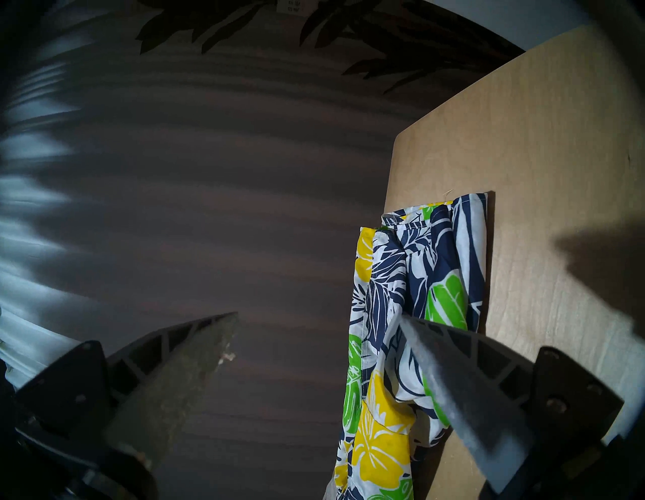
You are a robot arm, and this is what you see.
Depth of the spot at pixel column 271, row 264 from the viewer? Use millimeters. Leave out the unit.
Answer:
958
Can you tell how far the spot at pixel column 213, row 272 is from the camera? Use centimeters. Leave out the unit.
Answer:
93.8
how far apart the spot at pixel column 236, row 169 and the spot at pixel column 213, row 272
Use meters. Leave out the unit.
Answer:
0.405
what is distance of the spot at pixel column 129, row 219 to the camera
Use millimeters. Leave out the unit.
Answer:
884
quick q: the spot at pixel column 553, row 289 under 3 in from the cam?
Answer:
no
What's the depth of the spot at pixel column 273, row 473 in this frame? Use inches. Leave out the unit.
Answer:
43.0
